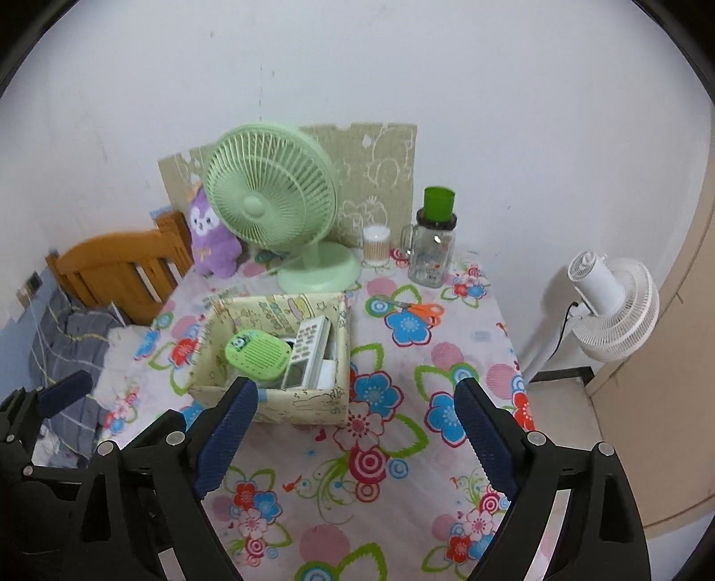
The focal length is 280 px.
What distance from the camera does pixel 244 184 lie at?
0.33 m

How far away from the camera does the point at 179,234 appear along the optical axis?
0.59 metres

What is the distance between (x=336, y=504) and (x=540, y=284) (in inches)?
30.50

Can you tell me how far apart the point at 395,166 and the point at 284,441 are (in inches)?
20.90

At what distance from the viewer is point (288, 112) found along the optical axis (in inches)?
17.01

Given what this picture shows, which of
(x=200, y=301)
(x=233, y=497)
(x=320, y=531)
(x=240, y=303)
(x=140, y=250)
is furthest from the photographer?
(x=140, y=250)

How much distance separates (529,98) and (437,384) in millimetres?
585

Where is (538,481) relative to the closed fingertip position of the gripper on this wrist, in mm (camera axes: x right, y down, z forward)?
(47, 10, -80)

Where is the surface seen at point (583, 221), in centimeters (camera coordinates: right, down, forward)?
(61.2, -22.6, 52.5)

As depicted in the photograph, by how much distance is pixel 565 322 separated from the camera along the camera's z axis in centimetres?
56.3

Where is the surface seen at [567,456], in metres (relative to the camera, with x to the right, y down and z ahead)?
(0.064, 0.046, 0.055)

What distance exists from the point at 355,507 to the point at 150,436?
270mm

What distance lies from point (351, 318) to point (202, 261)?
1.228 feet

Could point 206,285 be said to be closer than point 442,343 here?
No

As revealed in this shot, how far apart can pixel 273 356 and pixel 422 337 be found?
0.24 meters

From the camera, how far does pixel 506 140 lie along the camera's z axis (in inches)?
17.02

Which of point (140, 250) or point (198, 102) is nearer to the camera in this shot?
point (198, 102)

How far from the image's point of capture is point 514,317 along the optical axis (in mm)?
790

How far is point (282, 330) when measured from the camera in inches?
16.66

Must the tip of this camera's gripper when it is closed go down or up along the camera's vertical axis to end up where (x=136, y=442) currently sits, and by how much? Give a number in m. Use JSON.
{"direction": "down", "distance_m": 0.023}

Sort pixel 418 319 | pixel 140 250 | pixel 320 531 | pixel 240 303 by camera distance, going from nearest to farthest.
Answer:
pixel 320 531, pixel 240 303, pixel 418 319, pixel 140 250

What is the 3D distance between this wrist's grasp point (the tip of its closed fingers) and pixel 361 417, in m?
0.25

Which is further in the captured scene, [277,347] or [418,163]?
[418,163]

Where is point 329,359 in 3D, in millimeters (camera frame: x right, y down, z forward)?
(-38, 77, 394)

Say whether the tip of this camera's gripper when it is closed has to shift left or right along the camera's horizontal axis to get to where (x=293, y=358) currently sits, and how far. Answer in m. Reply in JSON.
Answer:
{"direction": "left", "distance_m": 0.084}

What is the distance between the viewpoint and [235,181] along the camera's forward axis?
32.7cm

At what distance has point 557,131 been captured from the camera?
386 millimetres
